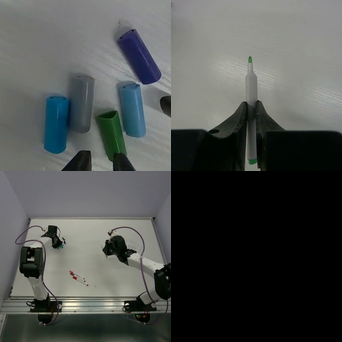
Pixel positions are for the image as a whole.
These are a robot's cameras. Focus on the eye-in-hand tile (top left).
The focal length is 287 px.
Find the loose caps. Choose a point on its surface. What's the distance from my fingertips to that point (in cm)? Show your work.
Where the fingertips would meet: at (101, 157), depth ~ 14.9 cm
Loose caps: at (131, 109), depth ~ 16.5 cm
Ahead = object depth - fingertip depth = 16.5 - 14.9 = 1.6 cm
Right of the fingertips ~ 1.7 cm
Down from the fingertips ~ -2.6 cm
Straight-line distance = sqrt(ahead**2 + right**2 + down**2) = sqrt(1.6**2 + 1.7**2 + (-2.6)**2) = 3.5 cm
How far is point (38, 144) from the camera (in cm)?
16.3
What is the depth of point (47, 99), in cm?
15.2
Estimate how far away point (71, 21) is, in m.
0.15
